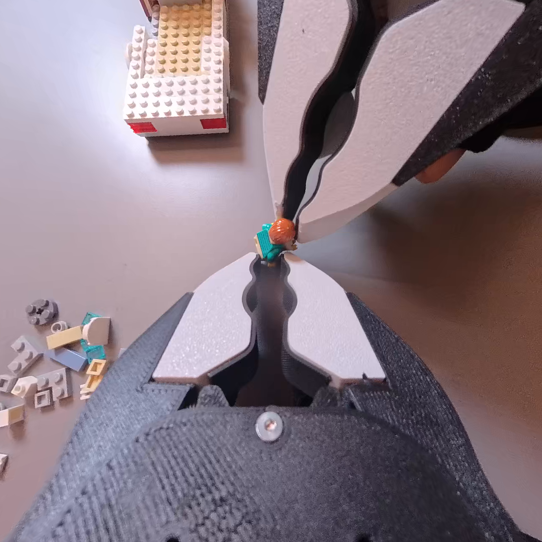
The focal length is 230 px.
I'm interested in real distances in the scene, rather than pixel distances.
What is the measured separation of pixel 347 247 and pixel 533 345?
0.120 meters

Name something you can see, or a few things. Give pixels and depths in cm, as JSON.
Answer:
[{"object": "minifigure", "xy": [275, 238], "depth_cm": 11.3}, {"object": "white build", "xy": [176, 88], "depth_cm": 15.2}, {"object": "bench", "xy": [146, 205], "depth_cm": 15.8}, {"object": "loose bricks", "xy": [58, 358], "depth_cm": 13.3}]

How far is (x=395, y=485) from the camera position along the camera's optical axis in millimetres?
42

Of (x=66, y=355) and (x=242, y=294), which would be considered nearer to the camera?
(x=242, y=294)

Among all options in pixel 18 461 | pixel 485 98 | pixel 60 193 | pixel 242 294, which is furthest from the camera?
pixel 60 193

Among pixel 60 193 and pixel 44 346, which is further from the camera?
pixel 60 193

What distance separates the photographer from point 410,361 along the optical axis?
0.068 m

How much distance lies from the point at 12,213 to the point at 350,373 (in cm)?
23.2

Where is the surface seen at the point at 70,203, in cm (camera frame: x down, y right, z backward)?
(-4.7, -14.0, -15.9)

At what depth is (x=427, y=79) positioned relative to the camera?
2.38 inches

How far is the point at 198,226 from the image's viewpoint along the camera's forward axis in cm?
15.4

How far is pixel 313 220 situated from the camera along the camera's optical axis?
0.100 metres

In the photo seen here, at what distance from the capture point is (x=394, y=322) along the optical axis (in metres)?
0.138

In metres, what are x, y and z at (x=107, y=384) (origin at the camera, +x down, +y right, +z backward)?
(0.031, -0.044, -0.061)

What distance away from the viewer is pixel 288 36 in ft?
0.254

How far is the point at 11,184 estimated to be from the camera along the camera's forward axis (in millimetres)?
162

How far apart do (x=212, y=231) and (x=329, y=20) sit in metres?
0.113

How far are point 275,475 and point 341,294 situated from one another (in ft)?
0.215
